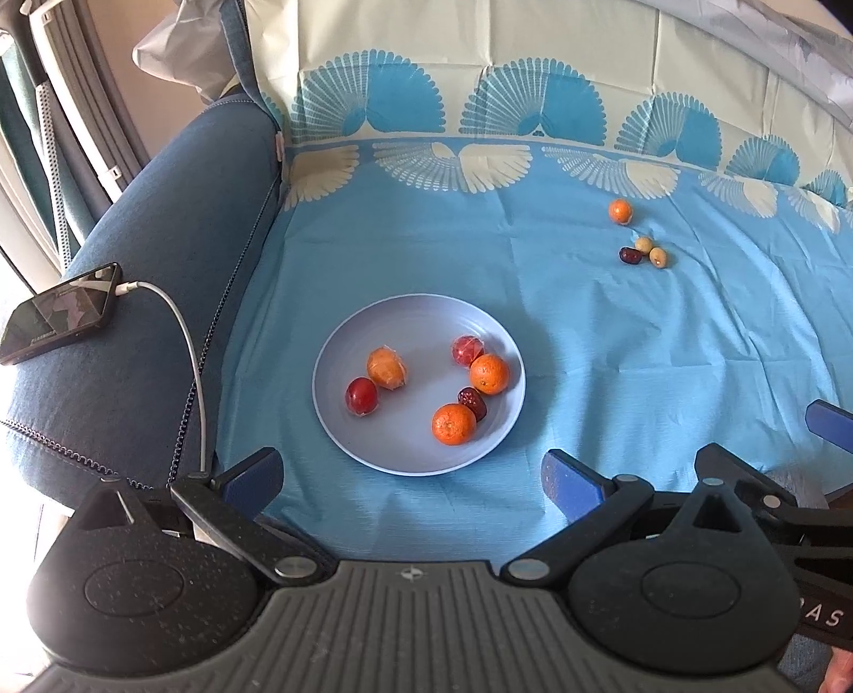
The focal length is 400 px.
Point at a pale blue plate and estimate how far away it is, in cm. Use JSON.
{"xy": [416, 325], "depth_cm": 41.5}
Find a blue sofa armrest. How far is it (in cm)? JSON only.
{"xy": [160, 256], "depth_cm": 33.1}
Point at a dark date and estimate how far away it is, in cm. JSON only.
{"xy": [629, 256], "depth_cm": 45.6}
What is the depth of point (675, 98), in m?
0.511
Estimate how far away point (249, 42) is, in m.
0.477
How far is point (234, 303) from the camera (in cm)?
44.6
